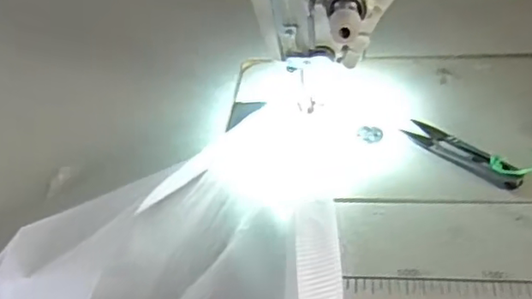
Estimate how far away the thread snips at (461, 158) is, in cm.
43.3
